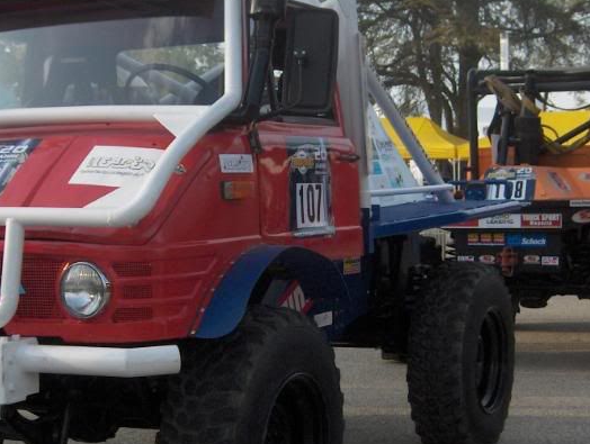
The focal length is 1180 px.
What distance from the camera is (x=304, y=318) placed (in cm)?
462

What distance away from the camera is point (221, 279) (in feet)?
14.1

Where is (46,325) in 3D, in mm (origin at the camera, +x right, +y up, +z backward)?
(-845, -353, -4008)

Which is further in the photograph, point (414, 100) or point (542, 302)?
point (414, 100)

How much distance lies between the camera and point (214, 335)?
410cm

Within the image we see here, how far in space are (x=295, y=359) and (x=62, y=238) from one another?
1015 millimetres

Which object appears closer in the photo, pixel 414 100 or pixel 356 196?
pixel 356 196

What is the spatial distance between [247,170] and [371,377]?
5.15 m

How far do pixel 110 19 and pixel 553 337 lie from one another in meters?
7.68

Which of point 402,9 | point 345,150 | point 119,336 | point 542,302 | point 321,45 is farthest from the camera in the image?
point 402,9

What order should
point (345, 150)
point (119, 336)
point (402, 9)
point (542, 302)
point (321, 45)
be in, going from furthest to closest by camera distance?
point (402, 9)
point (542, 302)
point (345, 150)
point (321, 45)
point (119, 336)

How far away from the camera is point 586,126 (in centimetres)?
1037

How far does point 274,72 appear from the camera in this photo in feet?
15.8

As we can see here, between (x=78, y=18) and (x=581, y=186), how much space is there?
5937 mm

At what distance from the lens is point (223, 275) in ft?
14.1

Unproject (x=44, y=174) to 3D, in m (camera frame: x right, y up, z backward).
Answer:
(-0.89, 0.17, -4.21)

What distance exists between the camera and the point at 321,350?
15.2ft

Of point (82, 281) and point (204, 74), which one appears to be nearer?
point (82, 281)

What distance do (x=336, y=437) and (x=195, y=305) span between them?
994 millimetres

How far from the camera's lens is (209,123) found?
426cm

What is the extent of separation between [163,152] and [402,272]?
2780 millimetres

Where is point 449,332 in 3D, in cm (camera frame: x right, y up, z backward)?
(81, -58, -619)

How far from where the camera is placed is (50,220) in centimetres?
388
